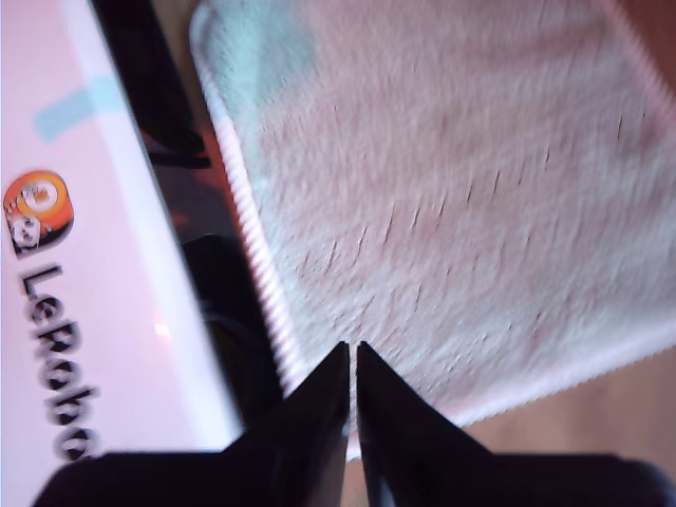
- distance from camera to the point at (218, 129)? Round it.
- 28 cm
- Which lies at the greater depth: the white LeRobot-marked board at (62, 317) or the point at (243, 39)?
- The point at (243, 39)
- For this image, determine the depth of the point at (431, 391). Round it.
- 25 cm
